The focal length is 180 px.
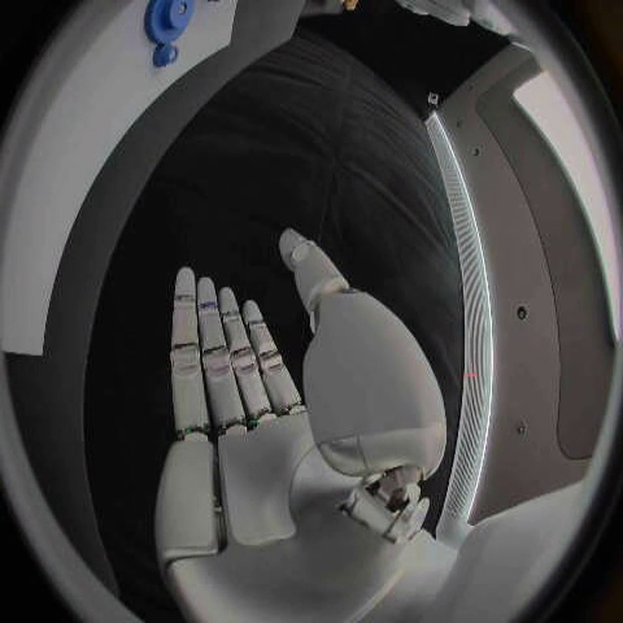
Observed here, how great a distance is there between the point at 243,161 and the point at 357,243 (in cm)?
57.9

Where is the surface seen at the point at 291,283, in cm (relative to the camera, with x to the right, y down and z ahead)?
(-5.1, -8.0, 60.4)

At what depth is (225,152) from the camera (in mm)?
591

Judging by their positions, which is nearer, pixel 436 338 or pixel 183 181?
pixel 183 181

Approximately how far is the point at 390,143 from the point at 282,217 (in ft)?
3.943

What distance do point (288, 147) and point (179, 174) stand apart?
50.5 centimetres

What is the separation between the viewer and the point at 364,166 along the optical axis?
0.869 metres

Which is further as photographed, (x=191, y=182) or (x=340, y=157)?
(x=340, y=157)

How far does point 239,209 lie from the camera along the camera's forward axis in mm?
583

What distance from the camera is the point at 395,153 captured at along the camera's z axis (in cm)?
106.5

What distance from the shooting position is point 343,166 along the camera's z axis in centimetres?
80.5

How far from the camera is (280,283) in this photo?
0.594 m

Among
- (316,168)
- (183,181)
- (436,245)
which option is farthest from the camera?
(436,245)

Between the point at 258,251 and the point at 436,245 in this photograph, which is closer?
the point at 258,251

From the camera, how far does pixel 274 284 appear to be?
58.6cm

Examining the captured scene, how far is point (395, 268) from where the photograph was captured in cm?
80.9

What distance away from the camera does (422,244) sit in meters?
0.947

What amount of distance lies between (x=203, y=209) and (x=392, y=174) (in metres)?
1.156

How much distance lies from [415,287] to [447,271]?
0.489 m

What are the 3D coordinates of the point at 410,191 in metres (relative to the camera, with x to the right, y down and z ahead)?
(0.761, -0.705, 1.026)

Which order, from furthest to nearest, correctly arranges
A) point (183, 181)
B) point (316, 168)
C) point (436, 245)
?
point (436, 245) > point (316, 168) > point (183, 181)

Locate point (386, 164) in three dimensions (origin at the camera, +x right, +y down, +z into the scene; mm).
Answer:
(552, -820, 972)

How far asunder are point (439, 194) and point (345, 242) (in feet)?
4.690
